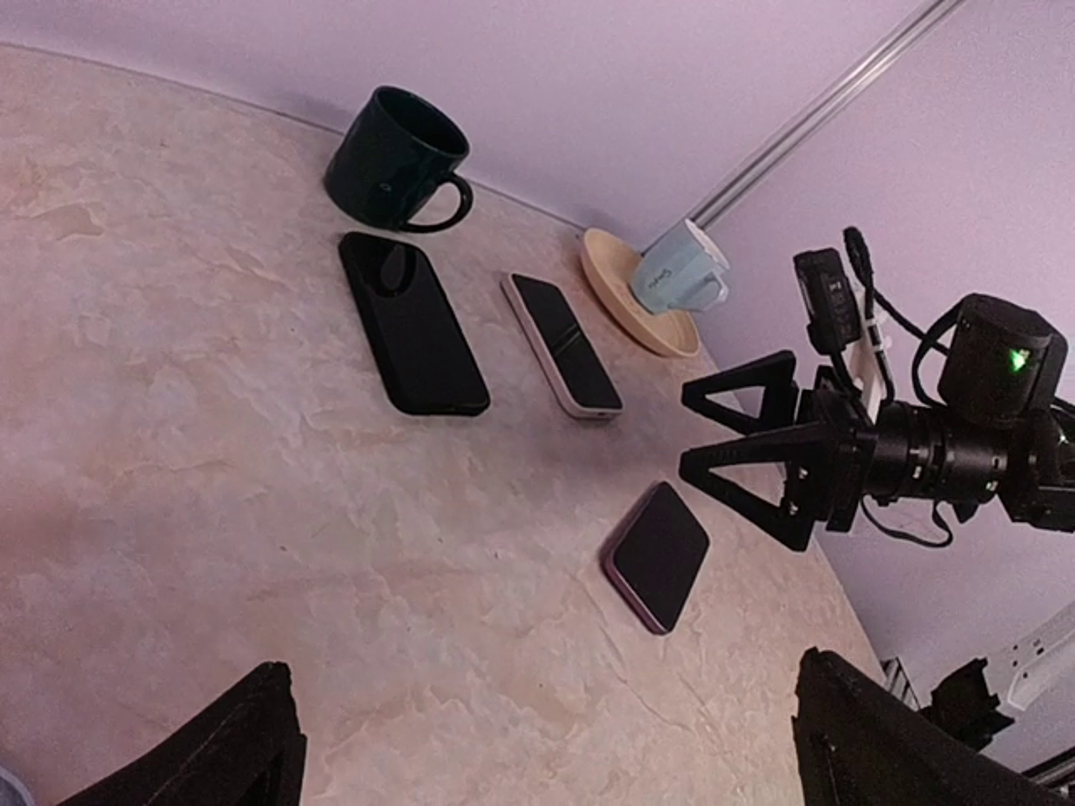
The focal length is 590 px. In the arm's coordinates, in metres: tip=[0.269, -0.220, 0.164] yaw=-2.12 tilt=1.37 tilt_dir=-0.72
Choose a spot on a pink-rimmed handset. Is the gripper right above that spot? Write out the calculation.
Pink-rimmed handset: pixel (563, 345)
Going straight down, the gripper lands at: (272, 786)
Gap right in the image: about 0.142 m
Gap up in the image: about 0.377 m
Image right, in the arm's axes = (cos(yaw), sin(yaw)) = (cos(-2.12), sin(-2.12)) = (-0.522, -0.853)
Image up, in the arm's axes = (-sin(yaw), cos(yaw)) = (0.853, -0.522)
Move = gap right * image right + gap up * image up = 0.142 * (-0.522, -0.853) + 0.377 * (0.853, -0.522) = (0.247, -0.318) m
Target = tip + move = (0.269, -0.220) + (0.247, -0.318) = (0.516, -0.538) m
Distance to move = sqrt(0.247^2 + (-0.318)^2) = 0.403 m
Lined up (within 0.02 m)? 0.403 >= 0.02, so no
